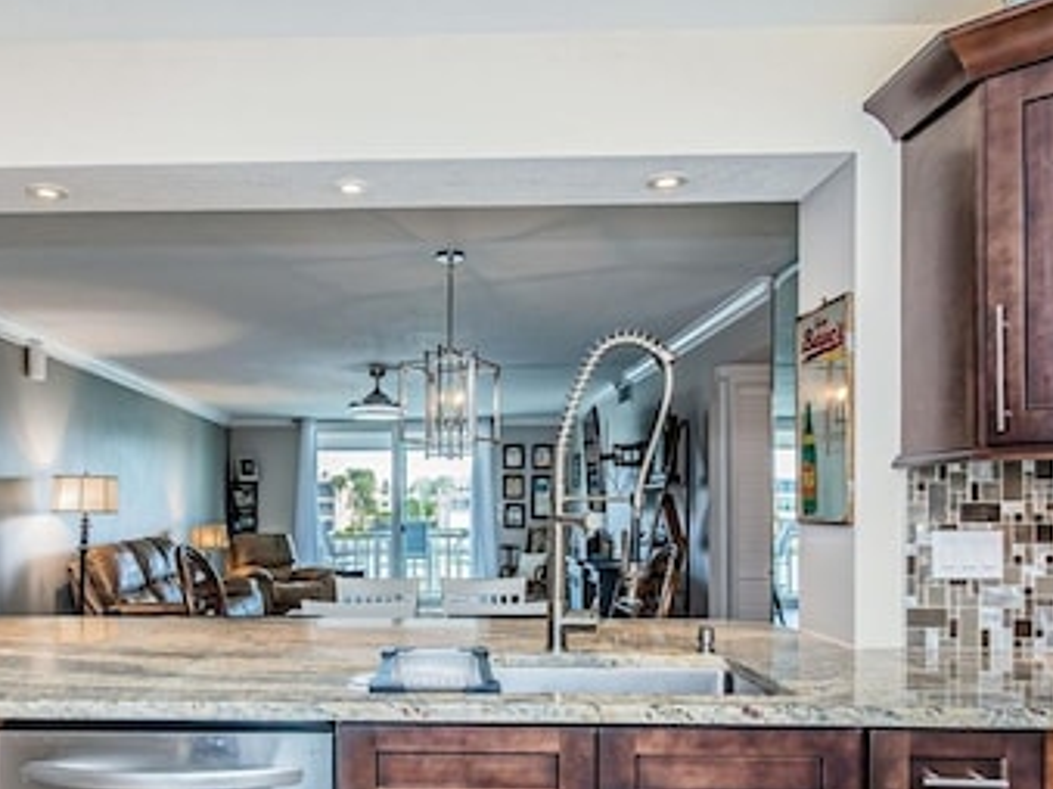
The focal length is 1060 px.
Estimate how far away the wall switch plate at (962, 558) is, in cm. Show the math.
Edges: (929, 555), (1004, 555)
True size ≈ 17.3 cm
Size in pixels = 1004 - 929 = 75 px
Distance from the camera = focal length × true size / size in pixels = 1060 × 17.3 / 75 = 244.5 cm
